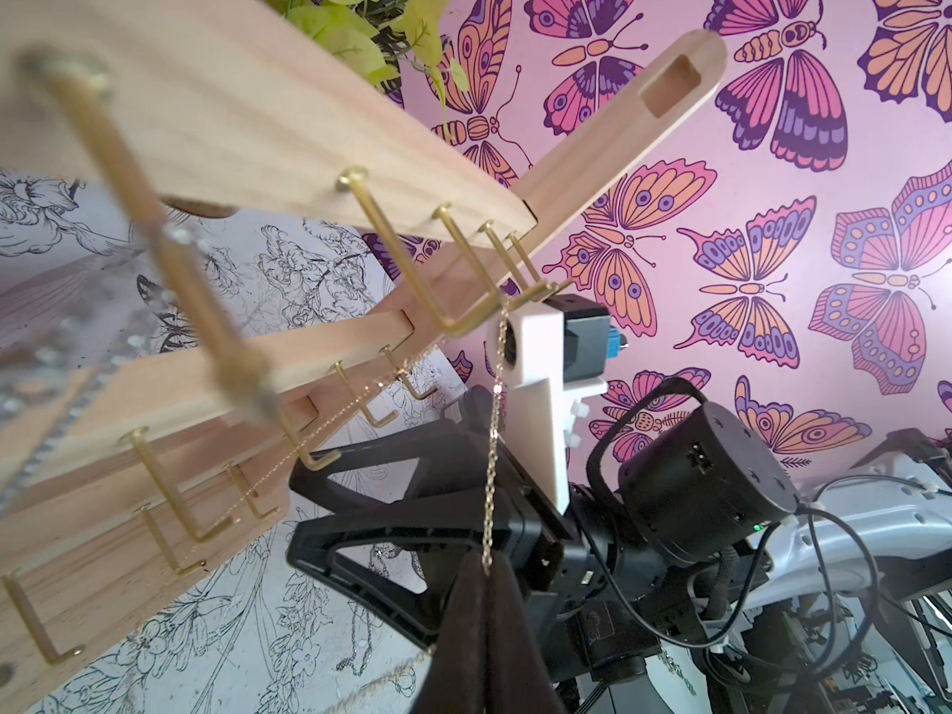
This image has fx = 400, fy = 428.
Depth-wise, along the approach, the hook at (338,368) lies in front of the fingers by 0.09 metres.
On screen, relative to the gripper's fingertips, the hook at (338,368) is higher.
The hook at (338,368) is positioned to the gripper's left.
